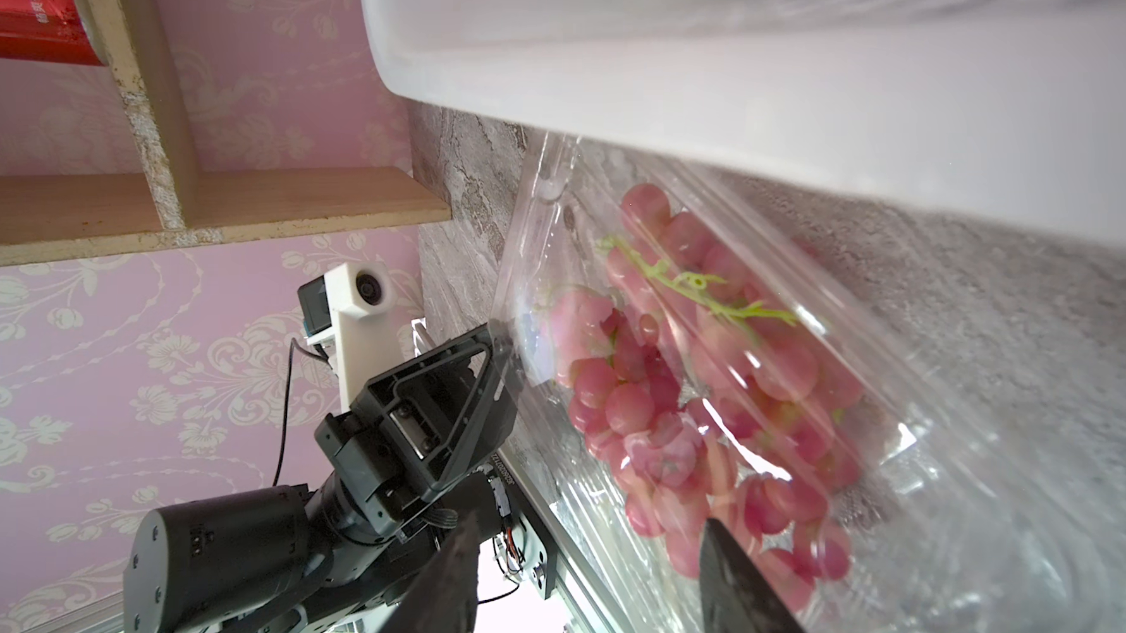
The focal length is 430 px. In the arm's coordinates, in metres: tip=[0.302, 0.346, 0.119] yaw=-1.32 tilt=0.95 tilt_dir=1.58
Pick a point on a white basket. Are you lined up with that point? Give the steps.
White basket: at (832, 63)
Going straight down, the gripper lands at: (822, 403)
Gap right in the image ≈ 0.041 m
Gap up in the image ≈ 0.084 m
Image right, in the arm's axes = (cos(yaw), sin(yaw)) = (cos(-1.32), sin(-1.32)) = (0.248, -0.969)
Image up, in the arm's axes = (-sin(yaw), cos(yaw)) = (0.969, 0.248)
Move = gap right × image right + gap up × image up = 0.041 × (0.248, -0.969) + 0.084 × (0.969, 0.248) = (0.092, -0.019) m
New position = tip + move = (0.302, 0.346) + (0.092, -0.019) = (0.394, 0.327) m
Length of the move = √(0.092² + (-0.019)²) = 0.094 m
Lined up (within 0.02 m)? 0.094 ≥ 0.02, so no
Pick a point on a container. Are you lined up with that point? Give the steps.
Container: at (930, 595)
Going straight down, the gripper lands at: (822, 403)
Gap right in the image ≈ 0.040 m
Gap up in the image ≈ -0.048 m
Image right, in the arm's axes = (cos(yaw), sin(yaw)) = (cos(-1.32), sin(-1.32)) = (0.248, -0.969)
Image up, in the arm's axes = (-sin(yaw), cos(yaw)) = (0.969, 0.248)
Move = gap right × image right + gap up × image up = 0.040 × (0.248, -0.969) + (-0.048) × (0.969, 0.248) = (-0.037, -0.051) m
New position = tip + move = (0.302, 0.346) + (-0.037, -0.051) = (0.265, 0.295) m
Length of the move = √((-0.037)² + (-0.051)²) = 0.063 m
Lined up (within 0.02 m)? 0.063 ≥ 0.02, so no
